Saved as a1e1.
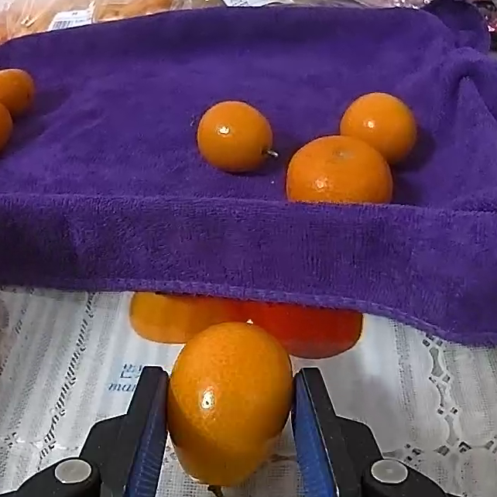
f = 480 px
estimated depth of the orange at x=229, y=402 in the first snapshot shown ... 102 mm
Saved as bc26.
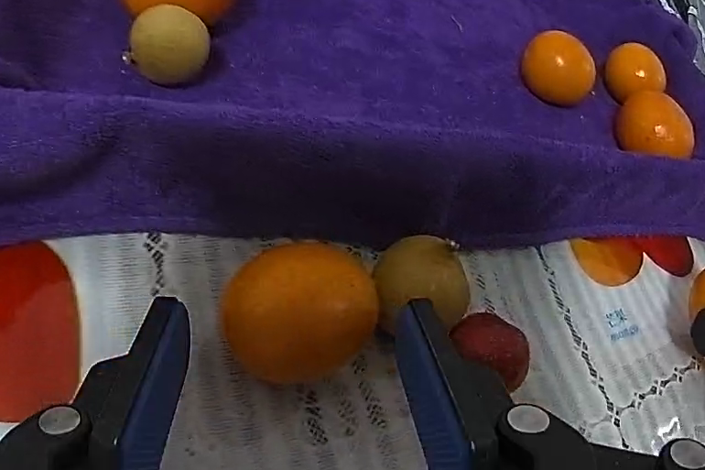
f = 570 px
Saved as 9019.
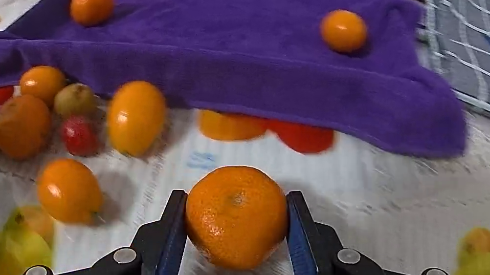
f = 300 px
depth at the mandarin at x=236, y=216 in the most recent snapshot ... 97 mm
